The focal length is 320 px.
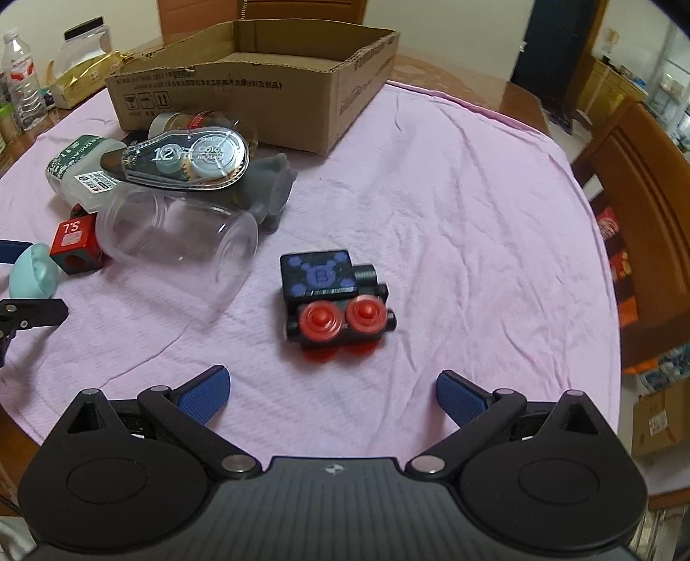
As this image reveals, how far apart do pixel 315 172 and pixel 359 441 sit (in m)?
0.19

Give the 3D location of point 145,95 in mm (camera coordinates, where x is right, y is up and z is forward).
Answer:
(-177, 190, 220)

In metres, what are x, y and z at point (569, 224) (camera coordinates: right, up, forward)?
(0.212, 0.065, 0.225)

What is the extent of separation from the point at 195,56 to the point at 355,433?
1.520 ft

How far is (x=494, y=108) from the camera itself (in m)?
0.35

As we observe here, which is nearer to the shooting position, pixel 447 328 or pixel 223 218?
pixel 223 218

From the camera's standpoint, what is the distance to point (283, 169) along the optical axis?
0.17 meters

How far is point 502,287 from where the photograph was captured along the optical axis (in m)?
0.18

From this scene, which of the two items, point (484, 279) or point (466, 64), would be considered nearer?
point (484, 279)

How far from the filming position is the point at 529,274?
191mm

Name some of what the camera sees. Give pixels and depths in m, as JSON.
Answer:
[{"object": "black toy train", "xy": [334, 297], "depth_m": 0.149}]

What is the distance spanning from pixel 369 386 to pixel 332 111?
0.19 metres

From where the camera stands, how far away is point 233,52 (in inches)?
14.51

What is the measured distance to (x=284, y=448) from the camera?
13.5 cm

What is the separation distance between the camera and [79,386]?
136mm

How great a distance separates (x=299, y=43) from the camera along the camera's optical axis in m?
0.35

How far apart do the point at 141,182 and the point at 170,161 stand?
0.065ft

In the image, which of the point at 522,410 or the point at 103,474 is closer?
the point at 103,474
